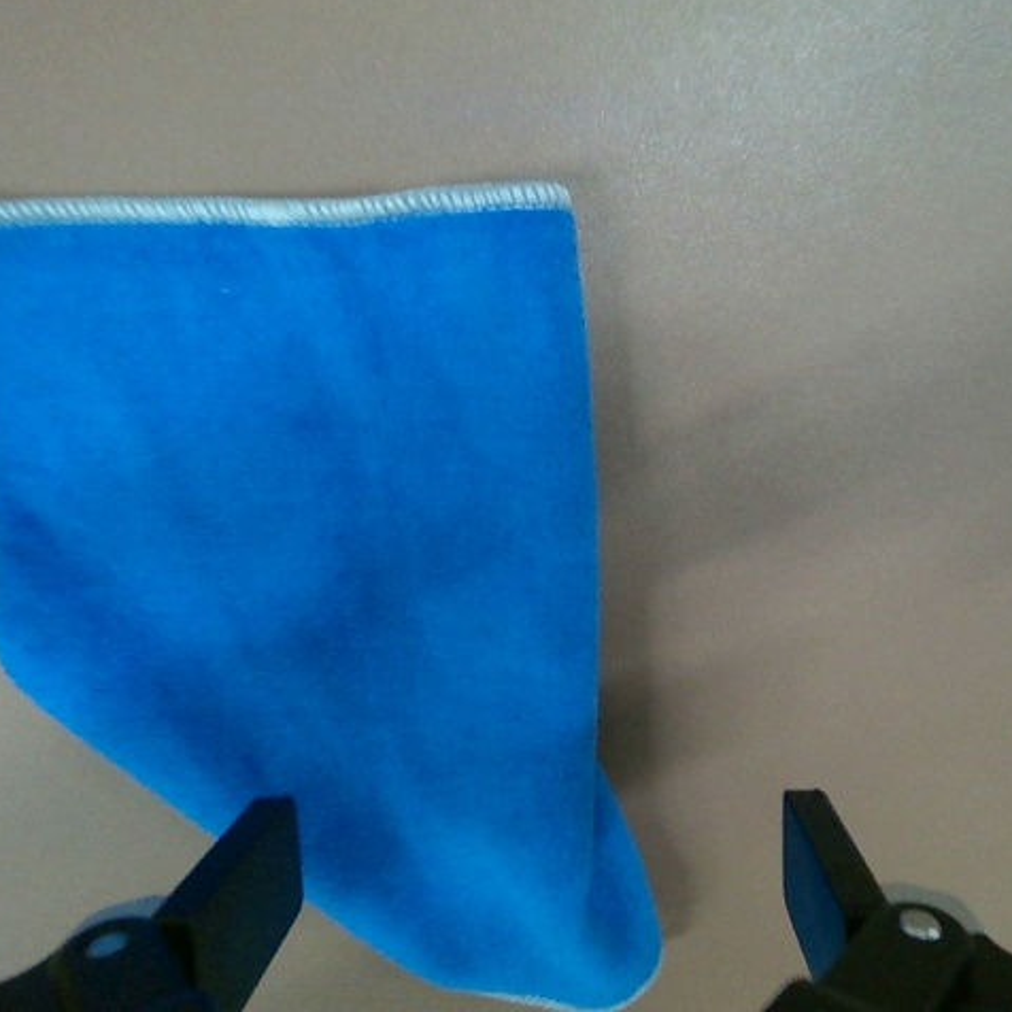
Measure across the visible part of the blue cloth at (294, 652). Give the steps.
Real span ≈ 20.8 cm
Opposite edges: (240, 201), (326, 910)
Span in the image = √((326 - 240)² + (910 - 201)²) = 714 px
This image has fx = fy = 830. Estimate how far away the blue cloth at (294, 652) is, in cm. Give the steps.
Depth = focal length × real span / span in the image = 830 × 20.8 / 714 = 24.2 cm
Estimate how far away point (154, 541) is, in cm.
23.6
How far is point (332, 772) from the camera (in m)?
0.251
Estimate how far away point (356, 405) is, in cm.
22.3
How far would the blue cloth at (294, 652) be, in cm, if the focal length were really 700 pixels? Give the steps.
Depth = focal length × real span / span in the image = 700 × 20.8 / 714 = 20.4 cm
